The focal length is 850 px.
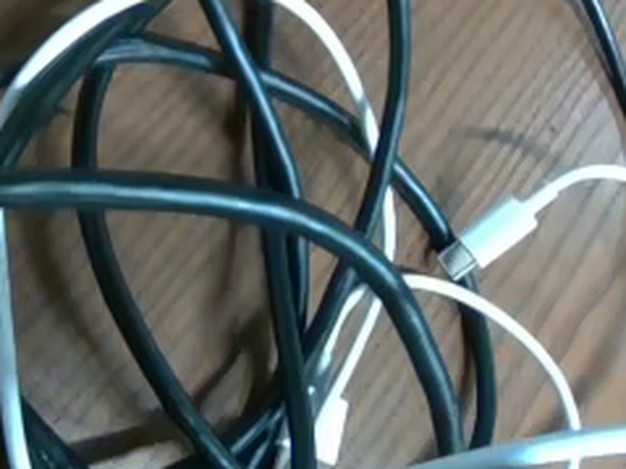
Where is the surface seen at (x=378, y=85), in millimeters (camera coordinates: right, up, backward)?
(15, 36, -206)

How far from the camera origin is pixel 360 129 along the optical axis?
0.193 m

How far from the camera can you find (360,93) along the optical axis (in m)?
0.187

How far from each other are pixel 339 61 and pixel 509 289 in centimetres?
8.0

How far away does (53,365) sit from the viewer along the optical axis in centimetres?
14.9

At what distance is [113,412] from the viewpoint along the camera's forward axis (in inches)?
6.07

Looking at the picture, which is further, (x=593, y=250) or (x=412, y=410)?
(x=593, y=250)

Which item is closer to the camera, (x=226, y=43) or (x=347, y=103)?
(x=226, y=43)

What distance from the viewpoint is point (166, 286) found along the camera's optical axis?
164mm

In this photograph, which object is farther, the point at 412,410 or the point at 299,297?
the point at 412,410

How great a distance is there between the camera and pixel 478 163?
0.222 meters

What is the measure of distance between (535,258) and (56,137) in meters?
0.132

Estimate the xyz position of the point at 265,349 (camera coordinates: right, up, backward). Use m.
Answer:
(-0.010, -0.024, -0.175)

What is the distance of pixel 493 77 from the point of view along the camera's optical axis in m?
0.231

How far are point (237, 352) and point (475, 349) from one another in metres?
0.066

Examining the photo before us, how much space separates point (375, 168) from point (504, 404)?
73 millimetres

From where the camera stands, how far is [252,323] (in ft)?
0.572
